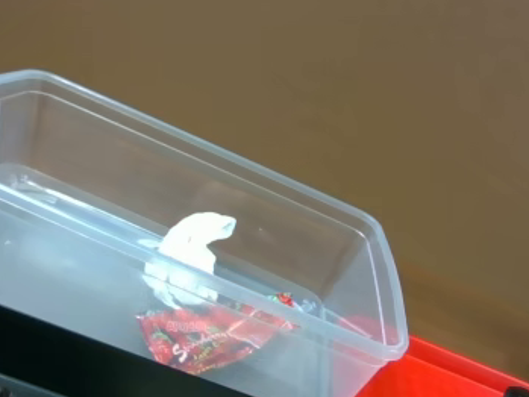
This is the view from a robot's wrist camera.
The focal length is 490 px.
the red wrapper depth (from camera) - 10.9 inches
real length of the red wrapper - 2.9 inches
the white tissue distance to camera - 15.0 inches
